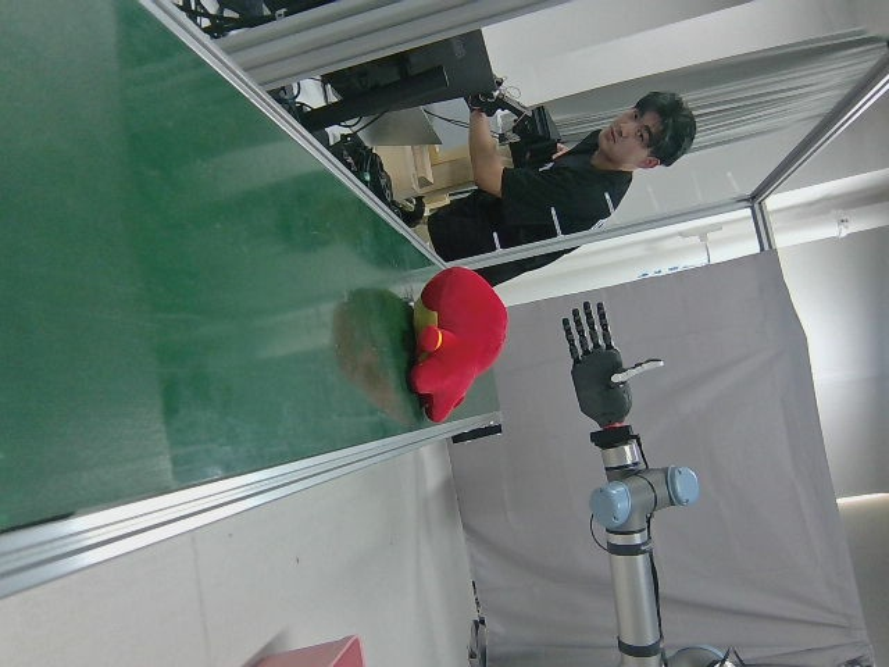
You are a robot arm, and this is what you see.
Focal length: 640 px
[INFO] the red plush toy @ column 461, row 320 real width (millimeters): 113
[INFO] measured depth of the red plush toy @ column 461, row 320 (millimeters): 773
